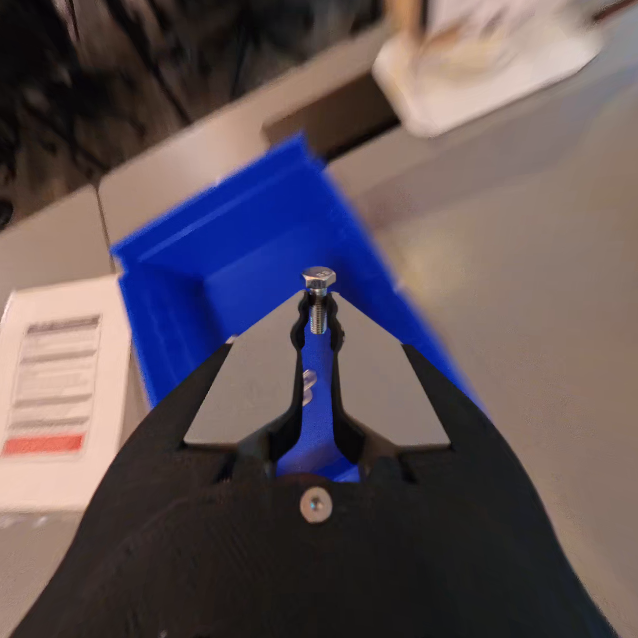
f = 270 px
depth from camera for the silver hex-head bolt at <317, 300>
(Unit: cm) Reply in plain English.
Around 13.9 cm.
Tell me the distance from the camera to the printed label at <55, 380>. (Unit: cm) Reply in plain English.
Depth: 35.4 cm.
Depth order question: does the blue plastic bin at <248, 261> come after the spot at <40, 11> going away from the camera? Return a boolean.
False
From the printed label at <55, 380>, how far is the silver hex-head bolt at <317, 300>, in cm? Reply in plain English.
Around 41.9 cm.
What is the depth value of the spot at <139, 259>, in cm? Reply in plain English.
The spot at <139, 259> sits about 27.7 cm away.
